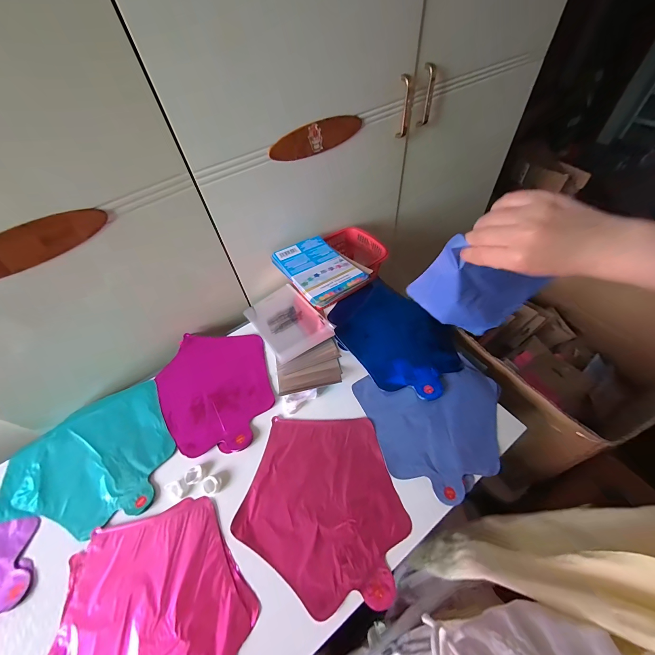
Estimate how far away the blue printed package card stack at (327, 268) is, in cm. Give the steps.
Edges: (271, 256), (371, 272)
Real size ≈ 20.1 cm
Apparent size = √((371 − 271)² + (272 − 256)²) = 101 px
Focal length ≈ 280 px
Distance from the camera = focal length × real size / apparent size = 280 × 20.1 / 101 = 55.7 cm
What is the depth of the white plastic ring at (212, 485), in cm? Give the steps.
Edges: (211, 475), (211, 496)
Real size ≈ 3.2 cm
Apparent size = 496 − 475 = 21 px
Distance from the camera = focal length × real size / apparent size = 280 × 3.2 / 21 = 42.7 cm
